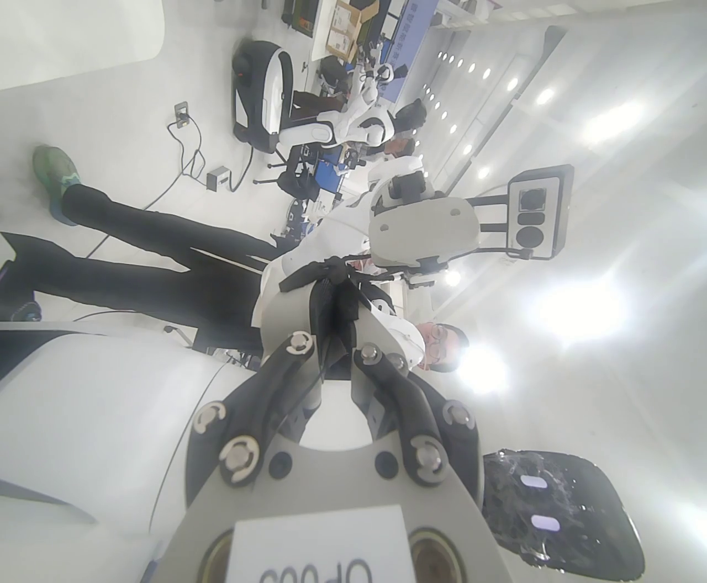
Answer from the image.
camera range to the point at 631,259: 3.03 meters
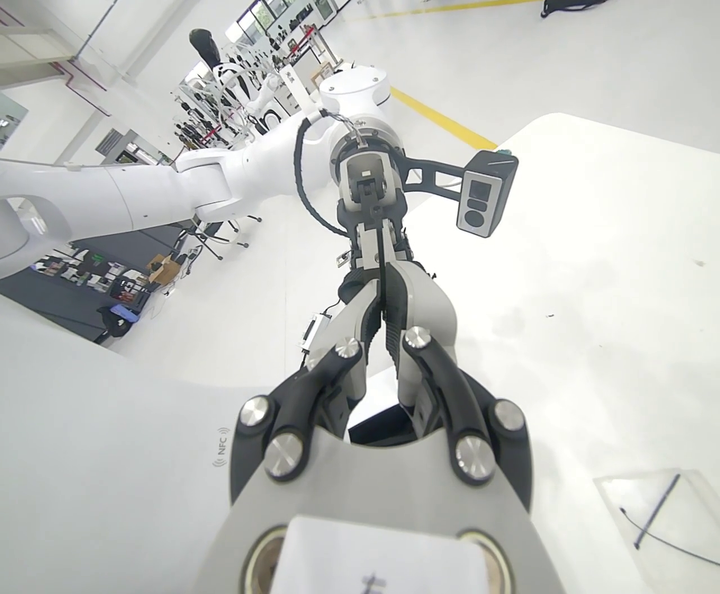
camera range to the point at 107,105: 5.07 meters
